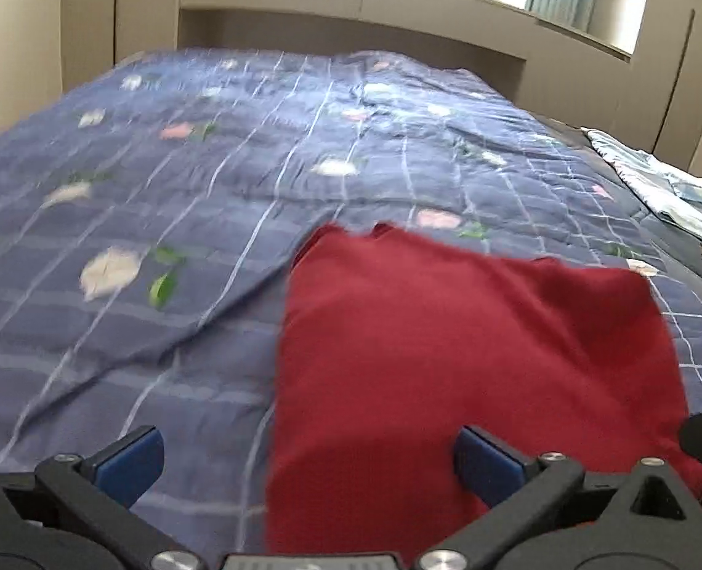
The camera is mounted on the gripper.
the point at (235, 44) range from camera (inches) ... 68.7
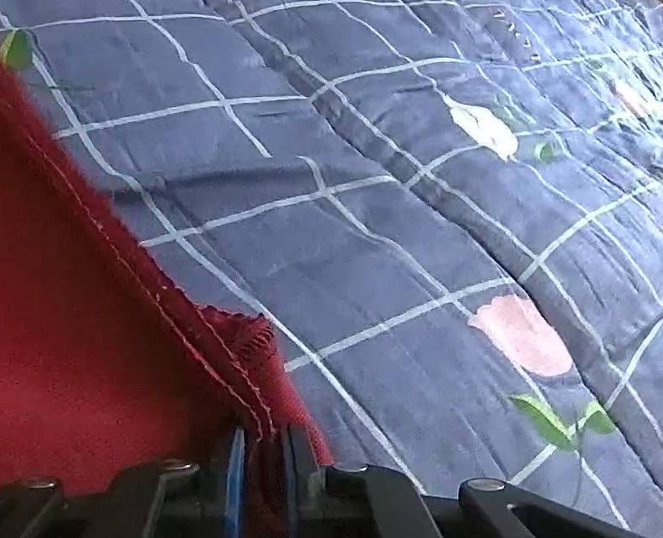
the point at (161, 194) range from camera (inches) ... 8.7
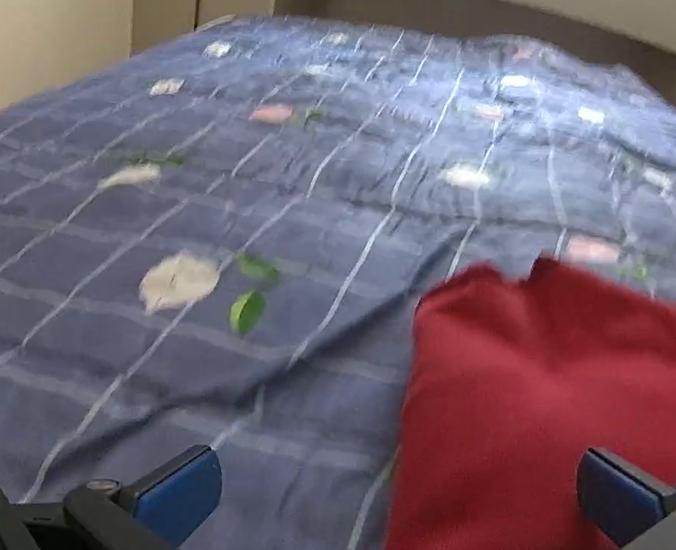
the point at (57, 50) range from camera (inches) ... 57.9
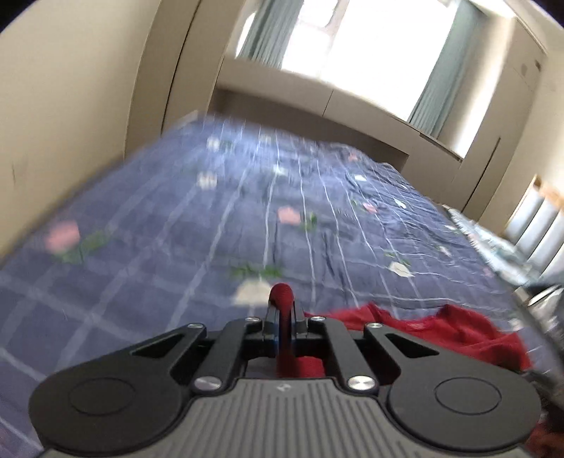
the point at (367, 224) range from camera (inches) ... 21.0
